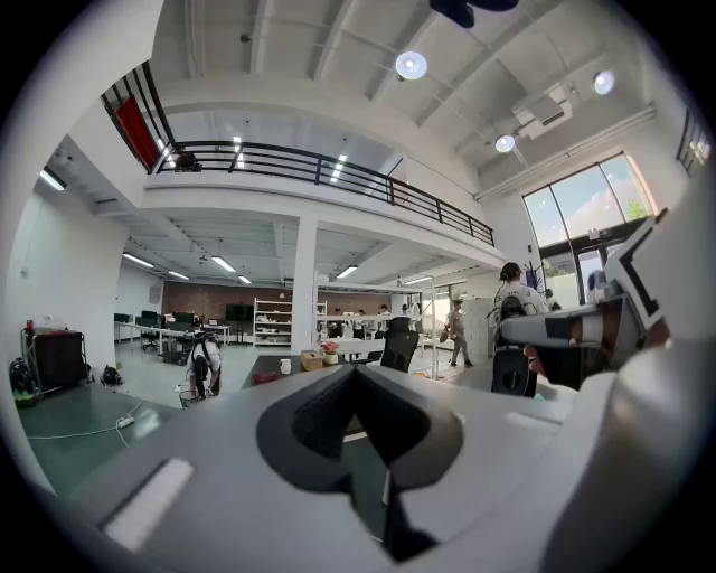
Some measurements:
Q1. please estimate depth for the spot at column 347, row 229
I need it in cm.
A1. around 217.4 centimetres

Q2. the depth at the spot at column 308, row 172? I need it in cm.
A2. around 213.7 centimetres

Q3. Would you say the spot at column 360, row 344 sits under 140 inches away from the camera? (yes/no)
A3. yes

